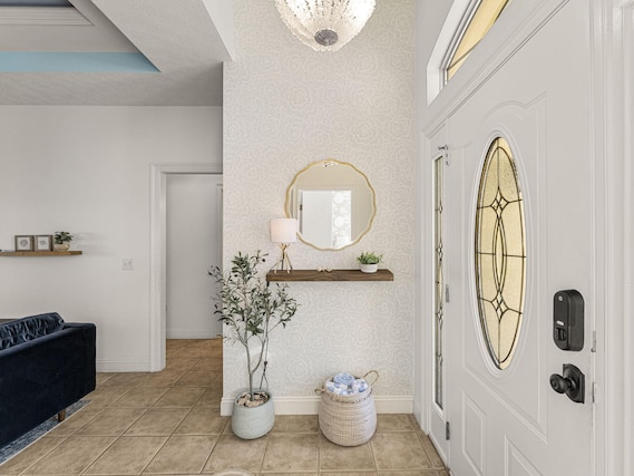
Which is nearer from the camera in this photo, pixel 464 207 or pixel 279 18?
pixel 464 207

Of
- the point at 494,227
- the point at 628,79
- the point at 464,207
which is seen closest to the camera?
the point at 628,79

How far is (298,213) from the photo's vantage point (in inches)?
104

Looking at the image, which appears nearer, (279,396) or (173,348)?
(279,396)

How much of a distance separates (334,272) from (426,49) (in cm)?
163

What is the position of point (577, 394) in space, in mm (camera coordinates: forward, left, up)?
(925, -716, -427)

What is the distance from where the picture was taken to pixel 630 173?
78 centimetres

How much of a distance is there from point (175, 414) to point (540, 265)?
8.74 feet

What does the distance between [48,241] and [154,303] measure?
1.19 meters

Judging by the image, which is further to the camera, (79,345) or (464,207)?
(79,345)

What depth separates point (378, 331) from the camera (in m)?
2.61

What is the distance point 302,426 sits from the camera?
8.00 ft

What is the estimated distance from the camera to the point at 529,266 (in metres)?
1.17

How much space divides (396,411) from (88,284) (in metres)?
3.16

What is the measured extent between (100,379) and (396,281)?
9.63 feet

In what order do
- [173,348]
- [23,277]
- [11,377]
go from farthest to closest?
[173,348]
[23,277]
[11,377]

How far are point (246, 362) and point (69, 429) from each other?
1.25 metres

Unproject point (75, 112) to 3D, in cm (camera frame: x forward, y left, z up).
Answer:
(358, 241, 126)

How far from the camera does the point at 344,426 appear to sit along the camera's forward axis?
2.18 m

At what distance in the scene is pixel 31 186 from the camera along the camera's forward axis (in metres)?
3.60

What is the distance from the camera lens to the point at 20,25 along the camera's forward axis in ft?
8.52

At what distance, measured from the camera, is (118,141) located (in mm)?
3576

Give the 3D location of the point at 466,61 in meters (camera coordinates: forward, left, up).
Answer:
(1.60, -0.70, 0.82)
